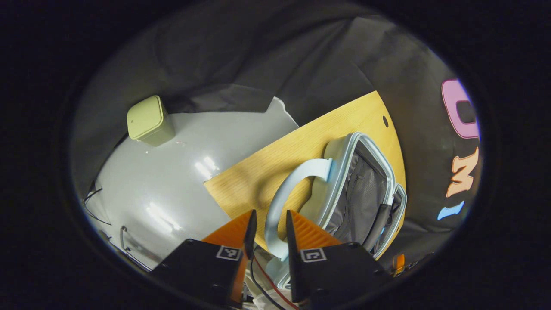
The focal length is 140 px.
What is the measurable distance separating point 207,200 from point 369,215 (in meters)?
0.820

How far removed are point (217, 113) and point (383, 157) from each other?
90.8 cm

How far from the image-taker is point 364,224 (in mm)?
204

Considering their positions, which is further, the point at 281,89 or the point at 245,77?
the point at 281,89

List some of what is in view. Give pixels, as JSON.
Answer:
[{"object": "pale green bin", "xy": [148, 120]}]

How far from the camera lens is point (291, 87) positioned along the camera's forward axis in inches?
32.65

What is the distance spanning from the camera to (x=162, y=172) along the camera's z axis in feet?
2.043

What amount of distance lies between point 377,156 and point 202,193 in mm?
854

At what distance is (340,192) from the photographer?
5.48 inches

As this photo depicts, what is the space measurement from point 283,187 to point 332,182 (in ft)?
0.210

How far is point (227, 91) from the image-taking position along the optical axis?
624 mm

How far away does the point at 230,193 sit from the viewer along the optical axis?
14.7cm

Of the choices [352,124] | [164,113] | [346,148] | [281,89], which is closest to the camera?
[346,148]

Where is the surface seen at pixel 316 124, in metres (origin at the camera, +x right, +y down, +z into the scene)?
(0.069, -0.064, 0.215)

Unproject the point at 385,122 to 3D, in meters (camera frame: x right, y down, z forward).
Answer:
(0.444, -0.165, 0.408)

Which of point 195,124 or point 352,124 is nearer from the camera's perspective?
point 352,124

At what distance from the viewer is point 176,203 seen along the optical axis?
25.34 inches

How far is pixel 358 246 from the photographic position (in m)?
0.060
